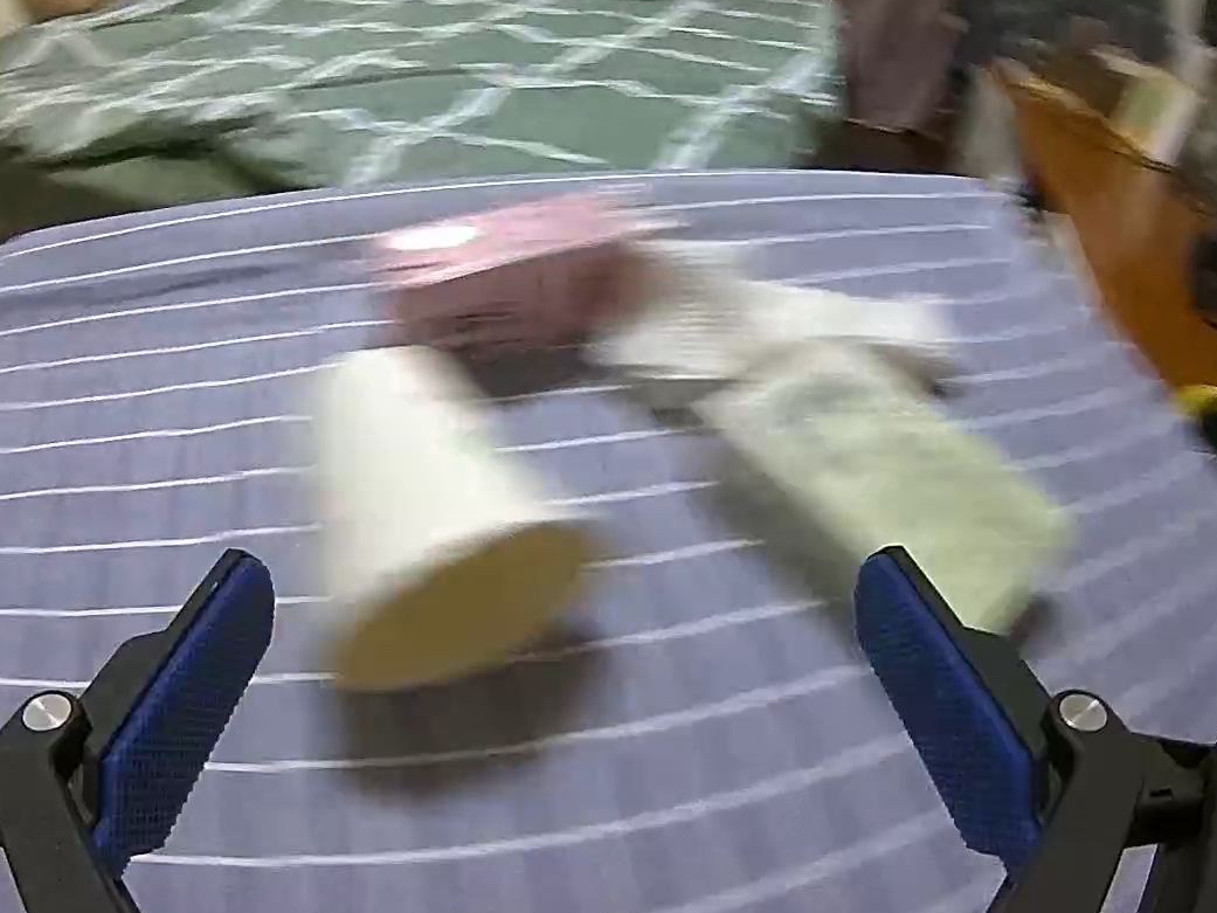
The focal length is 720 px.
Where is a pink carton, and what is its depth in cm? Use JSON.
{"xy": [518, 276], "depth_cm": 26.9}
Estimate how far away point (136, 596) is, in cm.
19.7
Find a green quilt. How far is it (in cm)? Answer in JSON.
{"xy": [324, 60], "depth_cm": 118.5}
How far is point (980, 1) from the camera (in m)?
1.730
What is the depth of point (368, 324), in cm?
30.7
